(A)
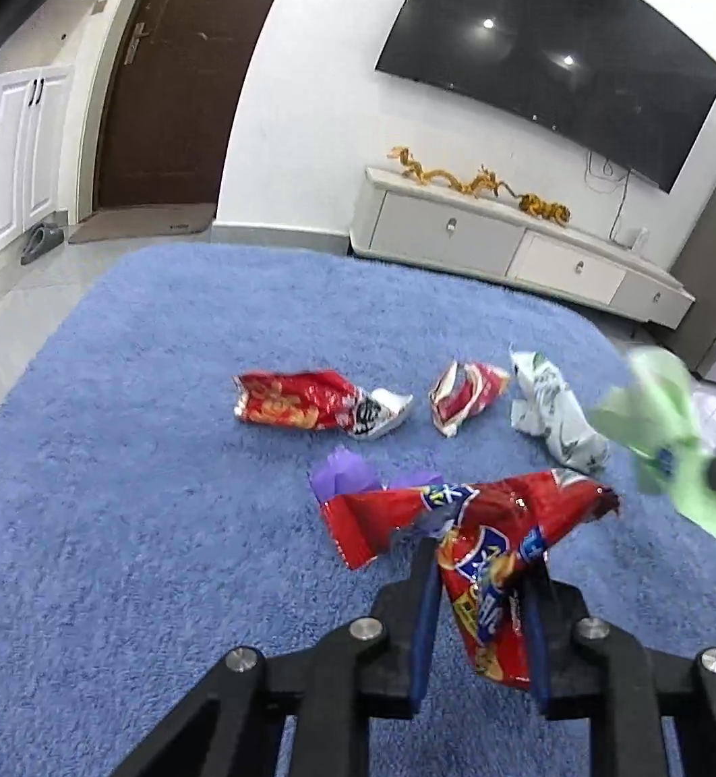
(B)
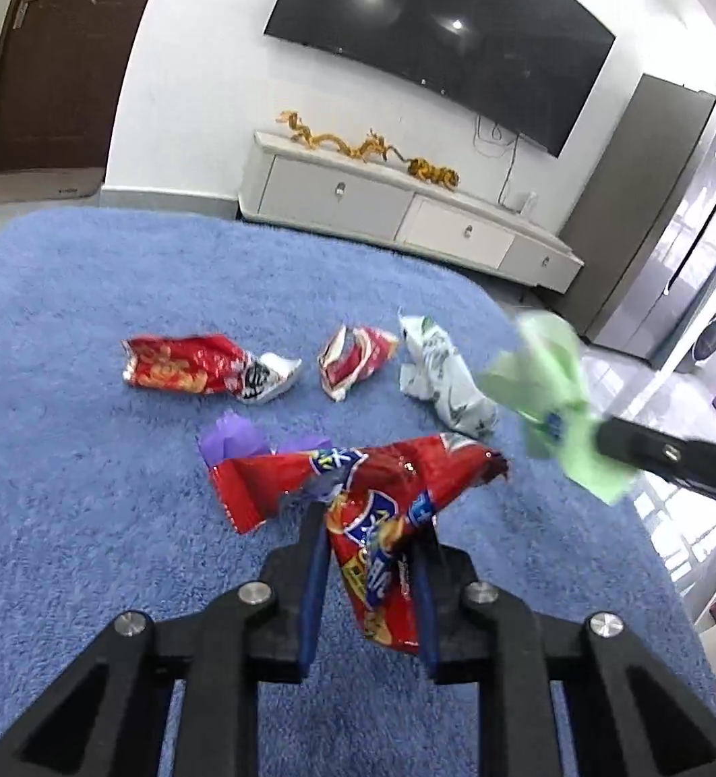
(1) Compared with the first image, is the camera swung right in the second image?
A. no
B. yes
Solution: B. yes
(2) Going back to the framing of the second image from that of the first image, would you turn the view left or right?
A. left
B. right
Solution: B. right
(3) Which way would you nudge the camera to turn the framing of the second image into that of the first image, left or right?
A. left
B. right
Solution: A. left
